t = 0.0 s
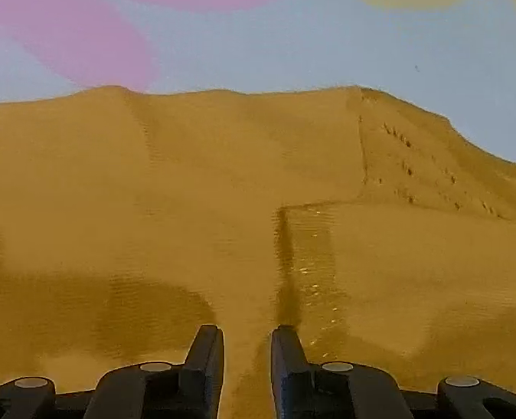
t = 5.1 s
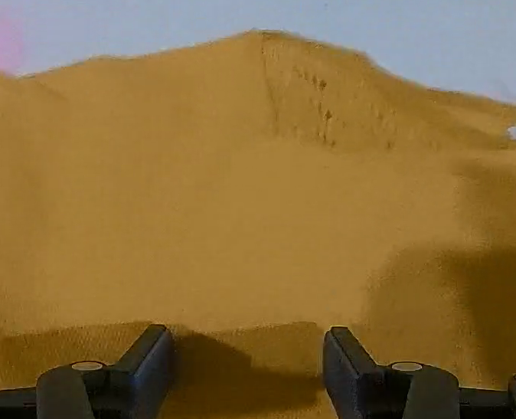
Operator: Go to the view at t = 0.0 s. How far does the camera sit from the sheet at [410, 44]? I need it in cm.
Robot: 28.9
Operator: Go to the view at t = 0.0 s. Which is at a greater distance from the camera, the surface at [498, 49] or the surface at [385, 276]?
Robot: surface at [498, 49]
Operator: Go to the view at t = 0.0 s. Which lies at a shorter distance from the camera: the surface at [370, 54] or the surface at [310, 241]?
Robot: surface at [310, 241]
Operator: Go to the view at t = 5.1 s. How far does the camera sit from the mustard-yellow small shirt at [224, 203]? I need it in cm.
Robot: 17.7
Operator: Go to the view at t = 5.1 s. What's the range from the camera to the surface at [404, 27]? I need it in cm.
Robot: 25.4
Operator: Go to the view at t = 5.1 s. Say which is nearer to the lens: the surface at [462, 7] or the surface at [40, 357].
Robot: surface at [40, 357]
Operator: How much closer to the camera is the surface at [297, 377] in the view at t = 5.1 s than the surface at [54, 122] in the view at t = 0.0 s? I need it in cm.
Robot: 5.2
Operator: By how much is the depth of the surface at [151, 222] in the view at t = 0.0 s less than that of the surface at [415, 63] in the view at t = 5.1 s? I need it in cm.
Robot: 4.4
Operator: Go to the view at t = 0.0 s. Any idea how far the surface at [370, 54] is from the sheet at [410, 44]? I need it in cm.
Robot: 2.7
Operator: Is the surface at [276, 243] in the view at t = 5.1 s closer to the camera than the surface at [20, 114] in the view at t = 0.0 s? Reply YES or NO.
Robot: YES.
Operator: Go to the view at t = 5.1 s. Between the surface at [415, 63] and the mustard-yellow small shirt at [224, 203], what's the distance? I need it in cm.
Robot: 12.2
